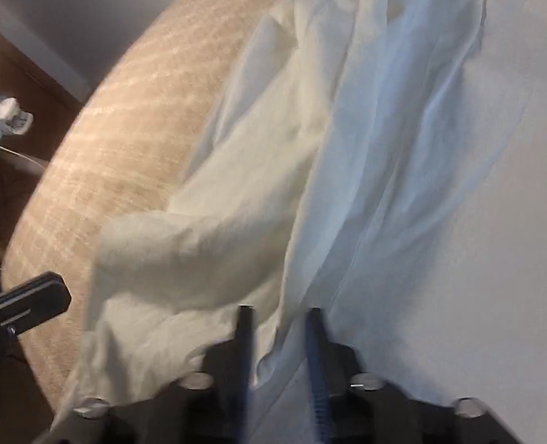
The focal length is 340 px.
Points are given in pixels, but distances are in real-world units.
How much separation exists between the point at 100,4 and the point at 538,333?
3.522 ft

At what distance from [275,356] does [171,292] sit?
2.28 inches

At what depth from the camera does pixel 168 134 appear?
0.793 ft

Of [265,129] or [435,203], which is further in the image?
[265,129]

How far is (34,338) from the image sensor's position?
230mm

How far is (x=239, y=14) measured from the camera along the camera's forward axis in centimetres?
29.4

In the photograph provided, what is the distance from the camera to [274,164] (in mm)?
152

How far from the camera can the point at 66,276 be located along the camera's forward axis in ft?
0.77

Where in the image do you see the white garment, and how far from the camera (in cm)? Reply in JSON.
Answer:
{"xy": [462, 186], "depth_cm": 11.7}

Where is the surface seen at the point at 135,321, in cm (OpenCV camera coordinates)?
(-6.7, 4.8, 15.2)

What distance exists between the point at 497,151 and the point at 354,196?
6.5cm

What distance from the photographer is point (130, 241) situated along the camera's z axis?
0.15 meters

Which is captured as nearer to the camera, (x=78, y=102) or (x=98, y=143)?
(x=98, y=143)

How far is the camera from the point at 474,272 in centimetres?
10.2

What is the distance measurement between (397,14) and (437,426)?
7.40 inches

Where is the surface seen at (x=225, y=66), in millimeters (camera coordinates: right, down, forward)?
(-39, -125, 251)

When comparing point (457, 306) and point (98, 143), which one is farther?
point (98, 143)

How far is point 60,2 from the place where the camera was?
747mm
